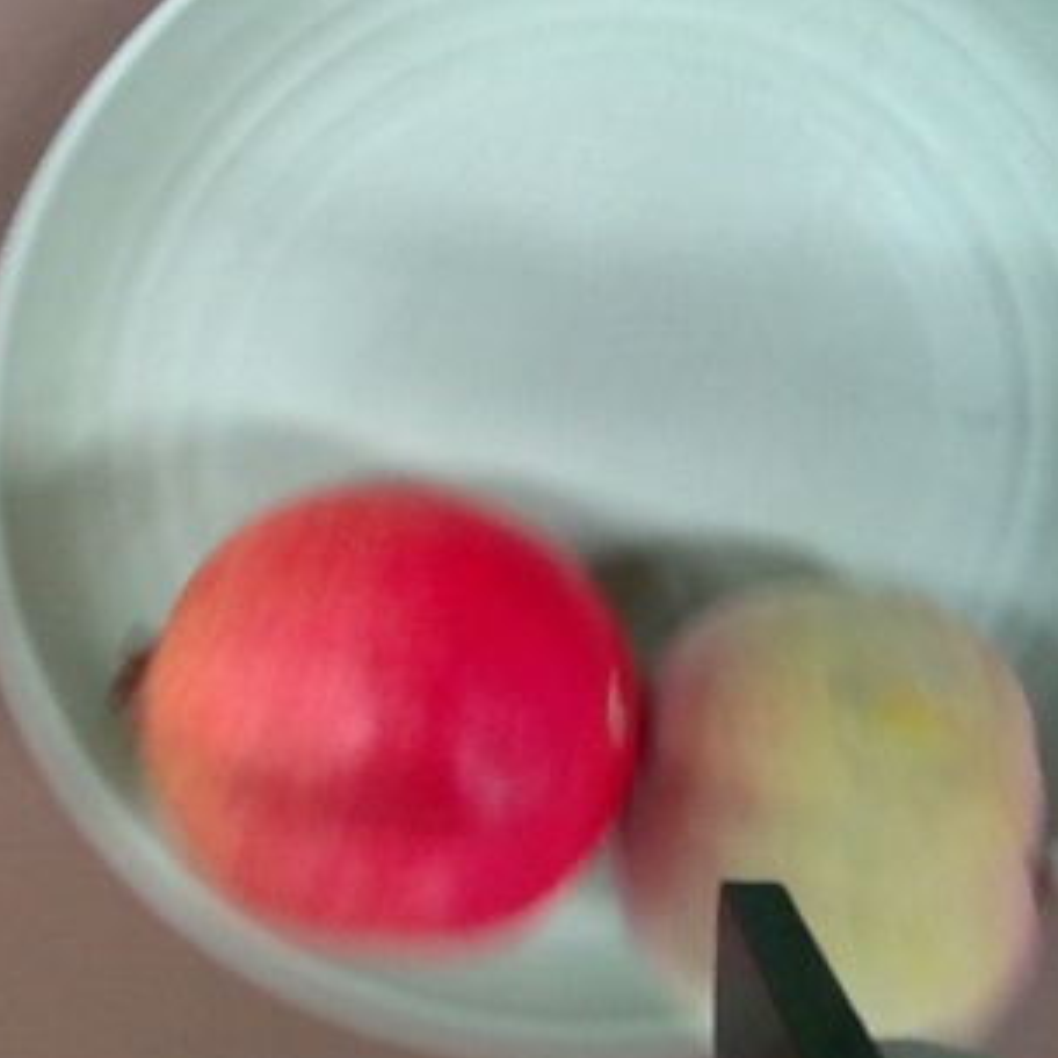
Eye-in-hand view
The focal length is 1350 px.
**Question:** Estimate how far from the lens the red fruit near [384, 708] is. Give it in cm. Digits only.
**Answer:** 19.7

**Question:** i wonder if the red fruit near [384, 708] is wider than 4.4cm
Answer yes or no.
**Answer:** yes

